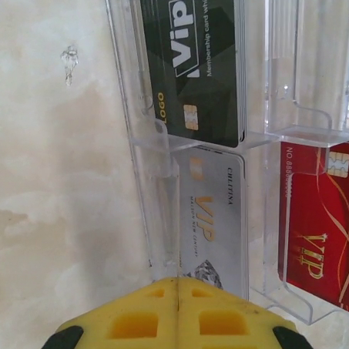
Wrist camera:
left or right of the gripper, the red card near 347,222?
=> right
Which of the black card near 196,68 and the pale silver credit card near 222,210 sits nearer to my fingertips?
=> pale silver credit card
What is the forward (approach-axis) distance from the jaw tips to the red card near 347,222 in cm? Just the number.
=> 4.5
